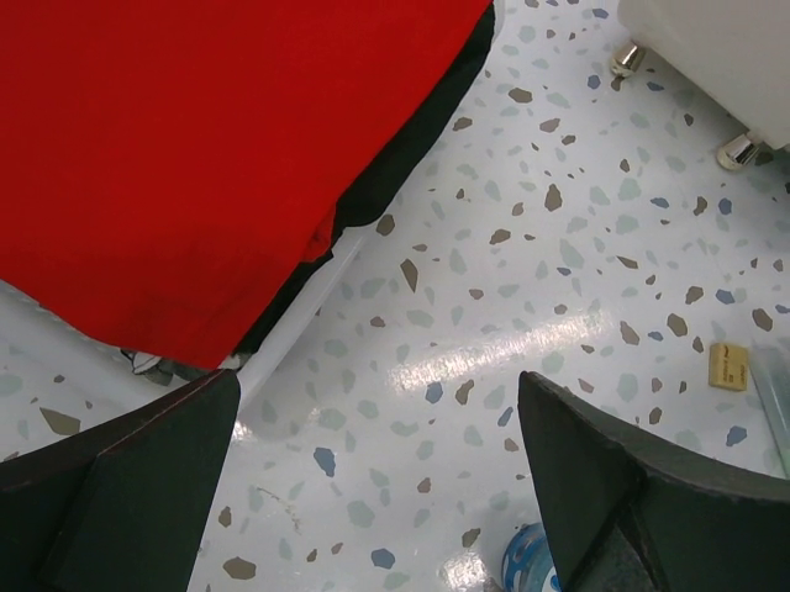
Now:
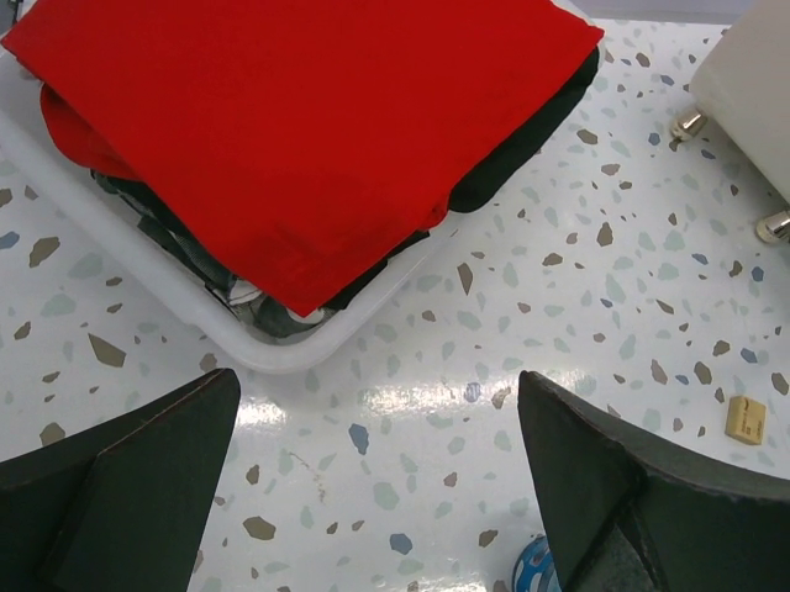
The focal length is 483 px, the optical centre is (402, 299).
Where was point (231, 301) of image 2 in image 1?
[136, 369]
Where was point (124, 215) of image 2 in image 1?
[22, 297]
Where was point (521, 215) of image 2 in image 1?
[460, 195]
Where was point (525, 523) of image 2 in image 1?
[507, 516]
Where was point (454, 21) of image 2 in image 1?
[321, 18]
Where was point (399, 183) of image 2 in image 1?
[268, 220]
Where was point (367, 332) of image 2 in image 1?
[316, 351]
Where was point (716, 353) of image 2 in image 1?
[689, 301]
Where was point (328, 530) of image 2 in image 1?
[309, 558]
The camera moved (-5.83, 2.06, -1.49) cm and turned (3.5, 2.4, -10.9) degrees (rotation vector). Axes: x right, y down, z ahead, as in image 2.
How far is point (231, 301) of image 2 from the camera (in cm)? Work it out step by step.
Match in image 1: (136, 369)
Lens distortion: small
Corrected for the turn = (136, 369) rotated by (-3.5, -2.4, 10.9) degrees = (95, 346)
Disparity in x = 95 - 231 = -136 px
Pixels from centre = 95 - 402 = -307 px
Depth = (focal length · move right - pixels from centre · move ahead) / disparity = (483 · (-5.83) - (-307) · (-1.49)) / (-136) = (-2815.89 - 457.43) / (-136) = -3273.32 / (-136) = 24.1 cm
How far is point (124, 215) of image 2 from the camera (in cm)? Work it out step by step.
Match in image 1: (22, 297)
Lens distortion: small
Corrected for the turn = (22, 297) rotated by (-3.5, -2.4, 10.9) degrees = (-6, 251)
Disparity in x = -6 - 124 = -130 px
Pixels from centre = -6 - 402 = -408 px
Depth = (focal length · move right - pixels from centre · move ahead) / disparity = (483 · (-5.83) - (-408) · (-1.49)) / (-130) = (-2815.89 - 607.92) / (-130) = -3423.81 / (-130) = 26.3 cm
